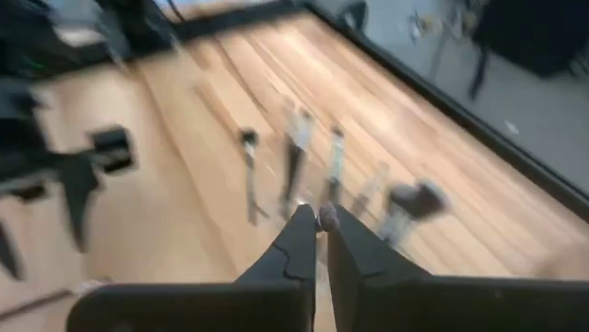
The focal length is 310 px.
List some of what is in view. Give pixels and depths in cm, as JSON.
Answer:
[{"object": "brush", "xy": [326, 219], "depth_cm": 9.4}]

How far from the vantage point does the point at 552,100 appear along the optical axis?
1.927 m

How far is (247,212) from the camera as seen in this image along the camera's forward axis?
14.54 inches

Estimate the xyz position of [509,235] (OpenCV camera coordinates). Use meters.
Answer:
(0.251, 0.081, 0.360)

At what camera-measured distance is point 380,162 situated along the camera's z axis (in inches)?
16.72

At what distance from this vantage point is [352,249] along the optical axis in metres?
0.073

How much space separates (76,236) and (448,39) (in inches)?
105.39

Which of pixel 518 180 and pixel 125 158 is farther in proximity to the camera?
pixel 518 180

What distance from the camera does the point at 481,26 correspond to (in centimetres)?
199.7

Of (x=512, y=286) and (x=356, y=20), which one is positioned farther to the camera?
(x=356, y=20)

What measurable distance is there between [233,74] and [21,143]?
346 mm

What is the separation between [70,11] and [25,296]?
0.641m

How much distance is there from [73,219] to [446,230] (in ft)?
1.239

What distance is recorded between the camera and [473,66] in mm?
2115

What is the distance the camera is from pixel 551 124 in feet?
5.876

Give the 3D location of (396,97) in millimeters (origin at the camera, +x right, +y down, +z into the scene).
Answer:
(170, -114, 515)

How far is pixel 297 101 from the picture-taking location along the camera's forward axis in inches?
19.69

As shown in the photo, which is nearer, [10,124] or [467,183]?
[10,124]
